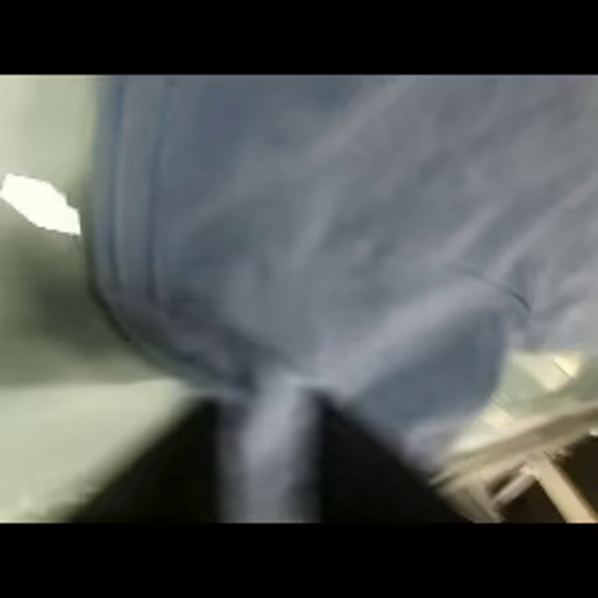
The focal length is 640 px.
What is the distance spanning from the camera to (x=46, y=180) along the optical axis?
0.101 m

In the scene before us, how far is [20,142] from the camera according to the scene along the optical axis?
9.4cm

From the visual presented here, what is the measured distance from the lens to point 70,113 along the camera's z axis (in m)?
0.095

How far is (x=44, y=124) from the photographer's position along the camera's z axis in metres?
0.094

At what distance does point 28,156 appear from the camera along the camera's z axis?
0.317 ft

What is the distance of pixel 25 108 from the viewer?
9.1 cm

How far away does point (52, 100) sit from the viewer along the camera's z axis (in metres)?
0.092

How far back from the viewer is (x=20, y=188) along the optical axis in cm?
10.0
